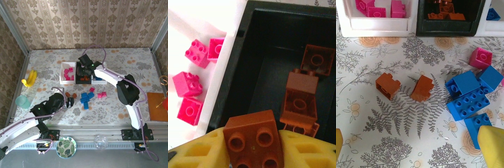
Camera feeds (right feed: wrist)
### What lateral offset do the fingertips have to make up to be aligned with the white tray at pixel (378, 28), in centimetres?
Approximately 4.9 centimetres to the left.

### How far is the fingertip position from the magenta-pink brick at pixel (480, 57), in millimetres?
Close to 227 millimetres.

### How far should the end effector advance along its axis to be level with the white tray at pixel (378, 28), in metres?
0.168 metres.

